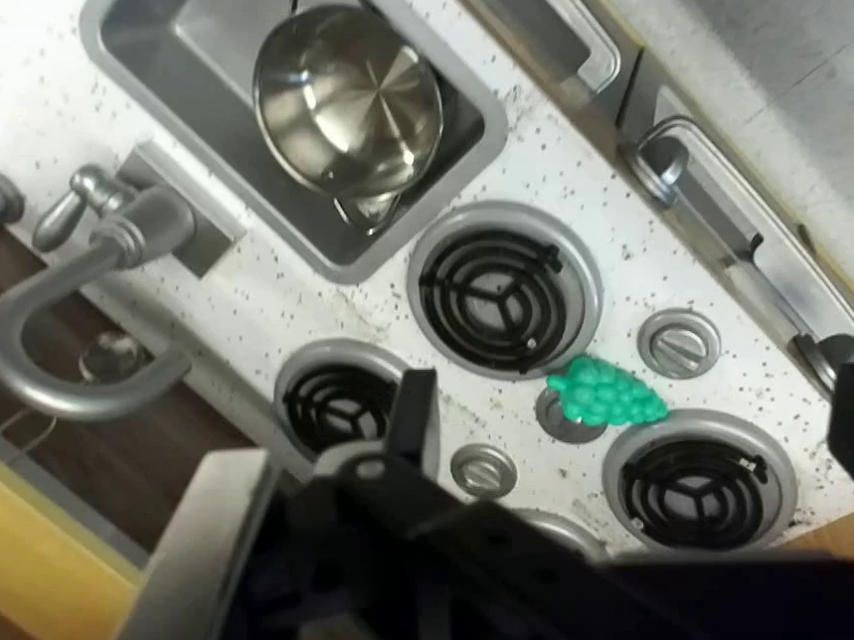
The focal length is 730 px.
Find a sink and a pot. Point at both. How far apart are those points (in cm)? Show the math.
Sink: at (203, 8), depth ≈ 51.8 cm
Pot: at (347, 97), depth ≈ 48.1 cm
Gap across the image ≈ 13.3 cm
Depth gap = 51.8 - 48.1 = 3.7 cm
Straight-line distance = sqrt(gap across the image^2 + depth gap^2) = sqrt(13.3^2 + 3.7^2) = 13.8 cm
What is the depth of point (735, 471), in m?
0.52
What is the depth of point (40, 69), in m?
0.50
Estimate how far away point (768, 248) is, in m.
0.60
